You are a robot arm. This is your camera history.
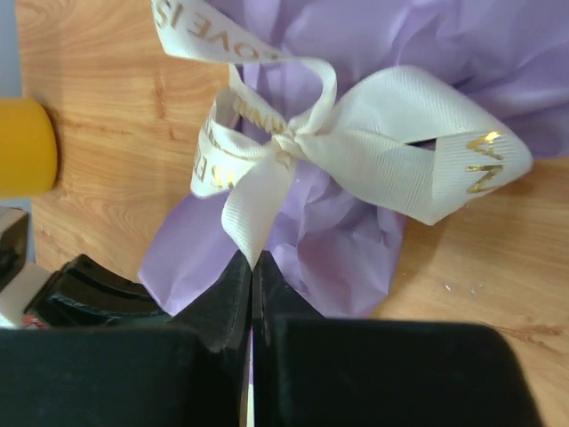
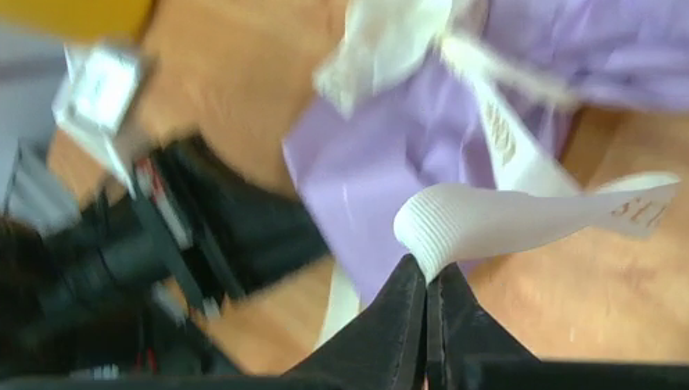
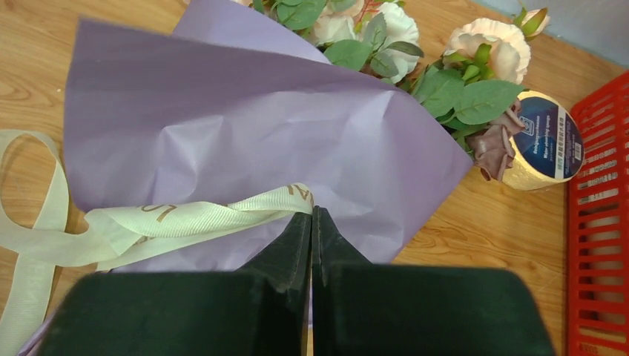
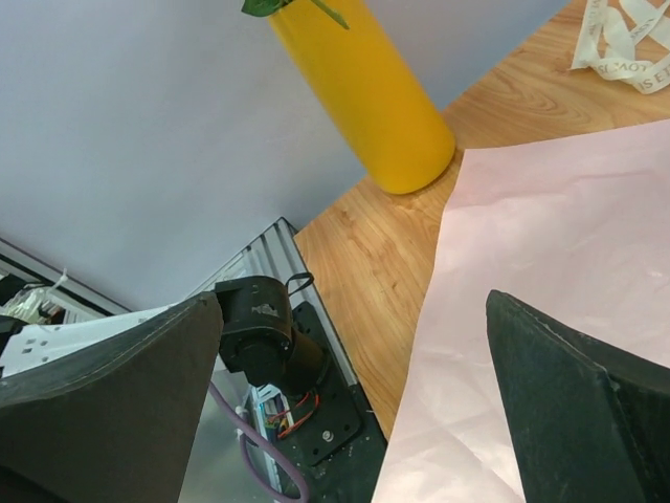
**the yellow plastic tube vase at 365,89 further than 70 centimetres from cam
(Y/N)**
N

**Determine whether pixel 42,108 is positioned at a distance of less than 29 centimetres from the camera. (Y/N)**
N

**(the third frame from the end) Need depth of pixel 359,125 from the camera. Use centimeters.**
~30.9 centimetres

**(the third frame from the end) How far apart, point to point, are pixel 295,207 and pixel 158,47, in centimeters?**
~28.1 centimetres

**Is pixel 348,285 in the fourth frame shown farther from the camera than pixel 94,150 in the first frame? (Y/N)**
Y

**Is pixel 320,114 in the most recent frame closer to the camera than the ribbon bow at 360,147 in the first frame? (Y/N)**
N

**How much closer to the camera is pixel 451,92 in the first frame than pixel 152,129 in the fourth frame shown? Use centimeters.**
48.9 centimetres

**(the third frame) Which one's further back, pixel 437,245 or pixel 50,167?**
pixel 437,245

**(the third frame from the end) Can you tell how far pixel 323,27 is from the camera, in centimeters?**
~42.0 centimetres

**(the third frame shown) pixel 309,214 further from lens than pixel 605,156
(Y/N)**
N

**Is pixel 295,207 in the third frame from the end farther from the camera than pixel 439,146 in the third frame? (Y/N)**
Y

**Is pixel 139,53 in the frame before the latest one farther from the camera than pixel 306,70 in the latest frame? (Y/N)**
N

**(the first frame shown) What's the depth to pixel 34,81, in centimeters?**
~45.4 centimetres

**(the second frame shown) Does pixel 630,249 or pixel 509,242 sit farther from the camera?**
pixel 630,249

